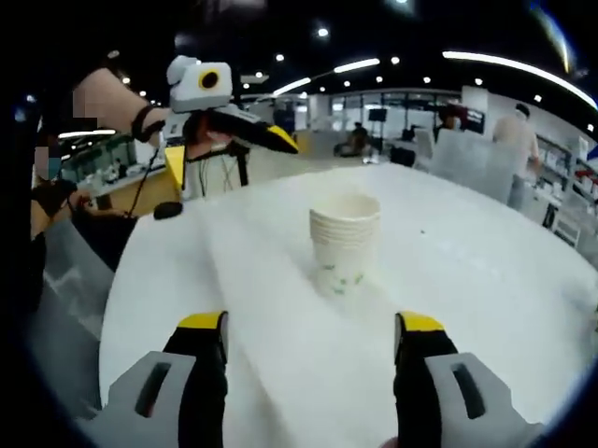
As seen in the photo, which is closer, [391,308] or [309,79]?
[391,308]

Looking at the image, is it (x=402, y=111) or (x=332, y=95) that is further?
(x=332, y=95)

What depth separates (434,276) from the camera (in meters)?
0.251

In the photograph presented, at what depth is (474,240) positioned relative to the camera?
33.0cm

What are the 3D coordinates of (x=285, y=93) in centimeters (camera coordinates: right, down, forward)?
(-68.6, -383.7, 472.8)

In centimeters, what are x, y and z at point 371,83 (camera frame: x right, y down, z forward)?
(167.3, -389.2, 413.0)

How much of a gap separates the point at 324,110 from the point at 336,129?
2.187 ft

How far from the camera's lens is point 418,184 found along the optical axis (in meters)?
0.686

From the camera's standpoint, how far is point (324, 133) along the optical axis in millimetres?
4668

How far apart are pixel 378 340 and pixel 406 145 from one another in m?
4.467

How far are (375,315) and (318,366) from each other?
0.090 metres

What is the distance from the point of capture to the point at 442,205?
49.5 cm

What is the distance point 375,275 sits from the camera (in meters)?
0.266

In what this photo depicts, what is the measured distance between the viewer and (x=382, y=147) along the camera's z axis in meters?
4.363

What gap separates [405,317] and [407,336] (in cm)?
1.9

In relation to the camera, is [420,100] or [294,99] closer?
[420,100]

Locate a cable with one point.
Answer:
(168, 210)

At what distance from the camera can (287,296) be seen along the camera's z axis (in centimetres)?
23.7
